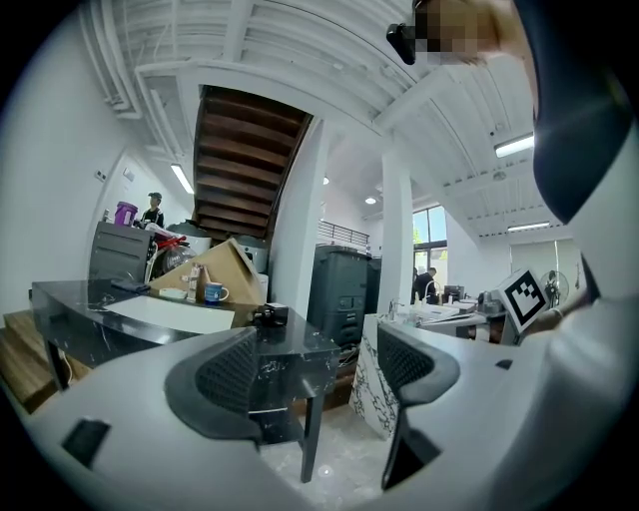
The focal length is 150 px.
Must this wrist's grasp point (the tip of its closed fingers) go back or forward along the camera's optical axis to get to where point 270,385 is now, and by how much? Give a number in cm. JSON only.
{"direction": "forward", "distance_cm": 16.9}

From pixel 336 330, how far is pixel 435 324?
3.725ft

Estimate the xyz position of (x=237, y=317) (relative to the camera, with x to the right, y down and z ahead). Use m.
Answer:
(-0.303, 0.227, 0.484)

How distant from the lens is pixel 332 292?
121.8 cm

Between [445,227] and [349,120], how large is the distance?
5.364 m

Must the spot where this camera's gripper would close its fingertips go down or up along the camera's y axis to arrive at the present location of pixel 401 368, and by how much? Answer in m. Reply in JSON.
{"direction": "down", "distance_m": 0.021}

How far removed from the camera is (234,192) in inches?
76.00

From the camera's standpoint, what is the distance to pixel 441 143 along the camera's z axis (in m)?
1.396

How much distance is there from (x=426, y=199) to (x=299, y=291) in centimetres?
570.0

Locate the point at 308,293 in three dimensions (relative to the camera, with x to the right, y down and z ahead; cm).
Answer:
(-9.0, 28.0, 107.8)

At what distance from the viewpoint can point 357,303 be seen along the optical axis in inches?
52.32

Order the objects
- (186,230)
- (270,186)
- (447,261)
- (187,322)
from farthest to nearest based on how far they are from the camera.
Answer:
(447,261) > (270,186) > (186,230) > (187,322)

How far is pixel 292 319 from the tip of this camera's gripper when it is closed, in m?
0.532

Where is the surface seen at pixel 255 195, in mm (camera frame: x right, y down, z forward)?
(-927, -866, 1957)

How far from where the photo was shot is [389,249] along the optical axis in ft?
4.588

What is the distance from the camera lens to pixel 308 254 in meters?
1.101

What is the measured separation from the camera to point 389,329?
0.097m

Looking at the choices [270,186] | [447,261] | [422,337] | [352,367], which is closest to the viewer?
[422,337]

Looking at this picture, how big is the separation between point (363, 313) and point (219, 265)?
1276mm

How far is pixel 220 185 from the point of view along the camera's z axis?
1733 mm

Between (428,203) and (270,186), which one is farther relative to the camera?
(428,203)

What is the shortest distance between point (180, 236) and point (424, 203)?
660.5 cm

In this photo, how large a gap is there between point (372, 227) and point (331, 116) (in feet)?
18.222

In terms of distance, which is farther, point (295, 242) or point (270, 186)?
point (270, 186)

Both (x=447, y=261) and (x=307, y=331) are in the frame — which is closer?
(x=307, y=331)

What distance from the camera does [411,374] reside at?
0.220 ft

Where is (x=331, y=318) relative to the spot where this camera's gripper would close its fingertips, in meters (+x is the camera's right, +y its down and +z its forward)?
(0.087, 0.463, 1.062)
